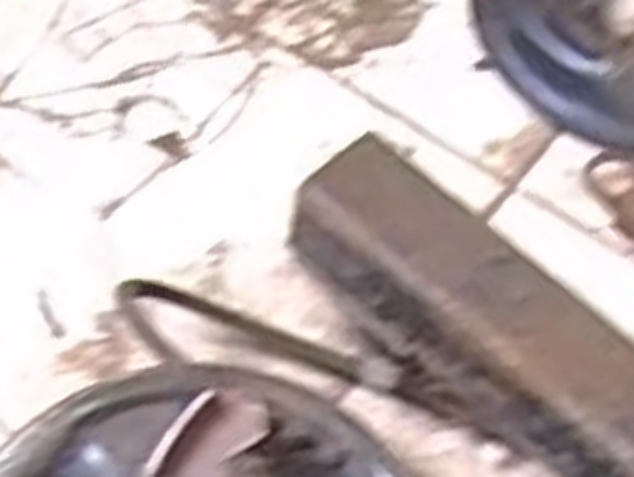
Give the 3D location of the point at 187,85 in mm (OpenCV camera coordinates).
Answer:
(-91, -108, 984)

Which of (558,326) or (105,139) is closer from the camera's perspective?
(558,326)

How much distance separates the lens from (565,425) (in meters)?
0.693

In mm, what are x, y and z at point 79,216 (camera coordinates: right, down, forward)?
(-155, -15, 909)

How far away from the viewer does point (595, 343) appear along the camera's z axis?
0.706 metres

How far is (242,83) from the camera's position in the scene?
0.995 m

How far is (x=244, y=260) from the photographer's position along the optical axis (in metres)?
0.908

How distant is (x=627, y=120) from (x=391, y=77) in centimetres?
16.9

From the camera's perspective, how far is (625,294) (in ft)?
3.020

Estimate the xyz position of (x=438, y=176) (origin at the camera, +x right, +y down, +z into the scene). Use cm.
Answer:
(8.3, -4.2, 96.7)

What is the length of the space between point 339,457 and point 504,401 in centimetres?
10.3

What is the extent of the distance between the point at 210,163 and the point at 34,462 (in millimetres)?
261

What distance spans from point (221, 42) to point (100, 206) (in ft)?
0.568

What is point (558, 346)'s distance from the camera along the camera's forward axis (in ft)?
2.311

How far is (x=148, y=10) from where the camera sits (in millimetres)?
1018

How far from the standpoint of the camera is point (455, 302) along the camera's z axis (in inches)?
27.88

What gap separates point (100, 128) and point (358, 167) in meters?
0.270

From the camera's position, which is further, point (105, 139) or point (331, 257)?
point (105, 139)

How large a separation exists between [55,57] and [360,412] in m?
0.340

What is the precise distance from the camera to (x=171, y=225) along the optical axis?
35.89 inches
